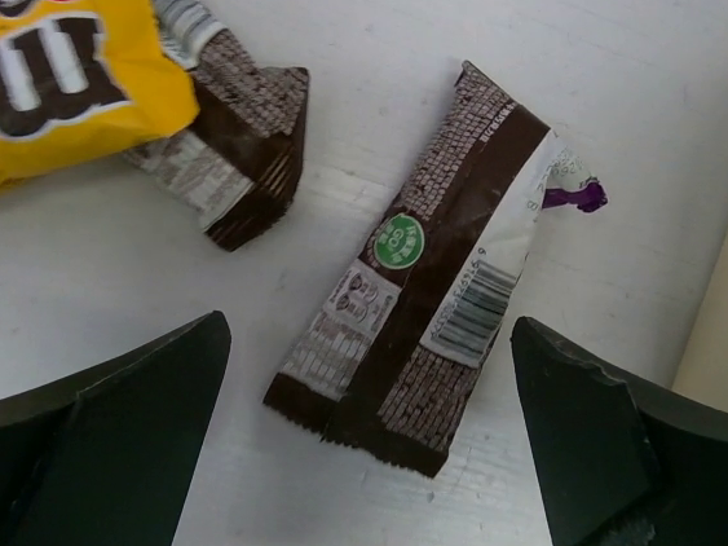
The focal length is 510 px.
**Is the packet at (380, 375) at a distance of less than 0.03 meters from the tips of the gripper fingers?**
yes

